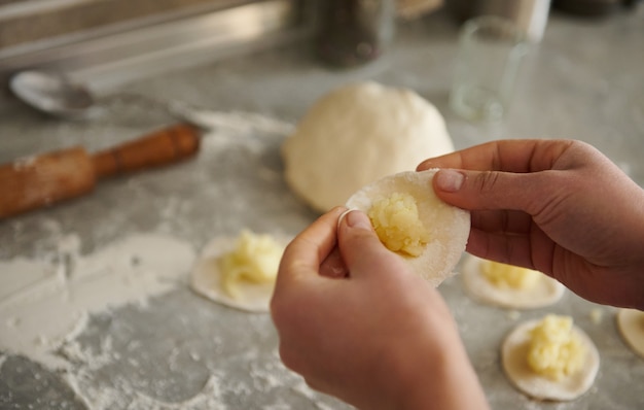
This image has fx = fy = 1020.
Relative to the camera, the ball of dough at (360, 140) sits at a depth of 33.2 inches.
From where the picture was taken, the clear drinking glass at (487, 68) is about 39.3 inches away.
Relative to the camera, the rolling pin handle at (148, 151) sits at a depth of 34.3 inches.
Pixel (217, 60) has a depth from the camera of 40.4 inches.
From the lens, pixel (485, 272) is about 32.2 inches away.
The range from the camera to pixel (412, 37) is 43.5 inches.
The distance between the lens and pixel (141, 58) is 38.9 inches.
